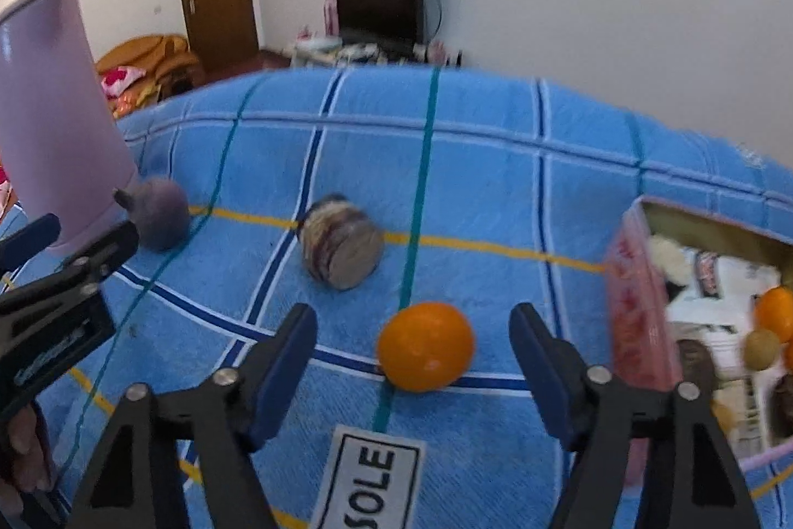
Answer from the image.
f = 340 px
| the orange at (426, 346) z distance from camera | 11.9 centimetres |
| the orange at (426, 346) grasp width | 3.9 centimetres |
